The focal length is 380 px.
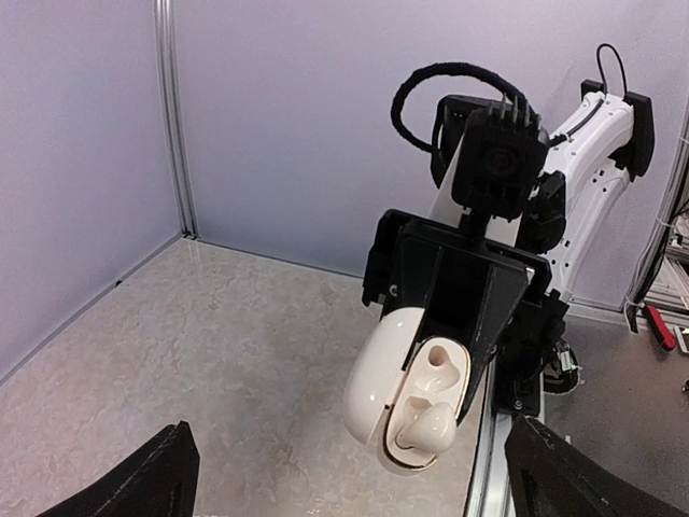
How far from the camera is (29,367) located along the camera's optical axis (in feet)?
1.54

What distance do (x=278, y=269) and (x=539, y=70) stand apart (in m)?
0.60

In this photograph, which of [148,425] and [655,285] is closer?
[148,425]

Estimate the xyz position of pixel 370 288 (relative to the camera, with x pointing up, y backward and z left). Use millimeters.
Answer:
(-17, -220, -15)

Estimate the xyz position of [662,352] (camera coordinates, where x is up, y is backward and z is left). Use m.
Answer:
(-0.173, -0.517, -0.586)

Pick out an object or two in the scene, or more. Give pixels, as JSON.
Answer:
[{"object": "glossy white rounded charging case", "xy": [397, 387]}]

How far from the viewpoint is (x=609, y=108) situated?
0.33 metres

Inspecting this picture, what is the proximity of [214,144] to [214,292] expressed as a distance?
33.3 cm

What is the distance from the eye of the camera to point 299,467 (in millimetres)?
395

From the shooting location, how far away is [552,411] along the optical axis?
1.471 ft

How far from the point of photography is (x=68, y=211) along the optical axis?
22.63 inches

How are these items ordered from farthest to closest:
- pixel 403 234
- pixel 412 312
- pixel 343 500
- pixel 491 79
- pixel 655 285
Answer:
pixel 655 285 > pixel 343 500 > pixel 403 234 > pixel 491 79 > pixel 412 312

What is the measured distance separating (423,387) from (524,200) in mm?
92

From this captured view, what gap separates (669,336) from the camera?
1.707ft

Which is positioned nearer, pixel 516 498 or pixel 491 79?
pixel 516 498

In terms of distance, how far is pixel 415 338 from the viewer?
0.13 m

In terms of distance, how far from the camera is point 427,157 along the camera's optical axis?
0.64 meters

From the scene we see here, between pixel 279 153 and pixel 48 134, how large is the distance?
1.487ft
